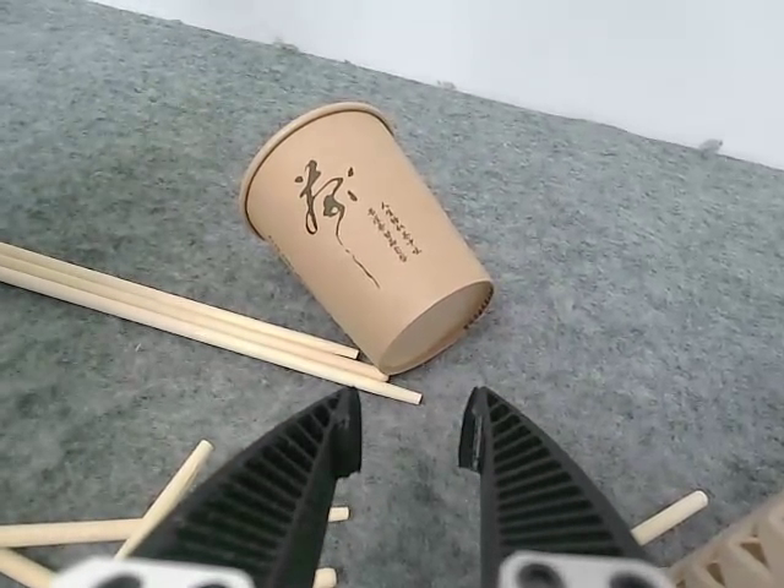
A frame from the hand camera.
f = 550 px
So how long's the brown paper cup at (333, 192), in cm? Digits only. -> 10.4
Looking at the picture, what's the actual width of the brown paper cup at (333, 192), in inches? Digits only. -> 2.3
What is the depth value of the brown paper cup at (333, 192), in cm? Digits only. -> 19.6
